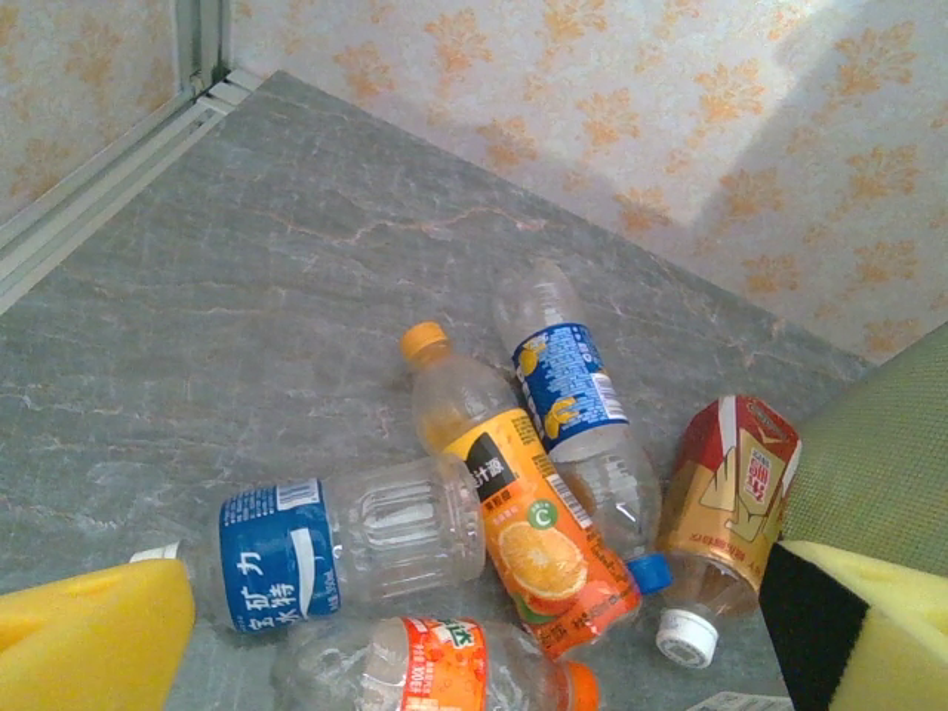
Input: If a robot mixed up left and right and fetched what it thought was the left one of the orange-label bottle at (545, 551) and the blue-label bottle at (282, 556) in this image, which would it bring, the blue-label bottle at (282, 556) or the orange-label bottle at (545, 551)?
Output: The orange-label bottle
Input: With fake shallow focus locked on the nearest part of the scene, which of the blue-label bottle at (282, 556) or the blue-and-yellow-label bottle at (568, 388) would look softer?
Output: The blue-and-yellow-label bottle
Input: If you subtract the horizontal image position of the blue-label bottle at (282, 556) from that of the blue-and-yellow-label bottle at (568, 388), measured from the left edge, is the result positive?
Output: Yes
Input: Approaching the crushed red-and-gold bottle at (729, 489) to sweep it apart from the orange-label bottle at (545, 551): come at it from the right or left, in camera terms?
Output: Left
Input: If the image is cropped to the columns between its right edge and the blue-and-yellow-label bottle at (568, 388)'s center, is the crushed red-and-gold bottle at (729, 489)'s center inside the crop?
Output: Yes
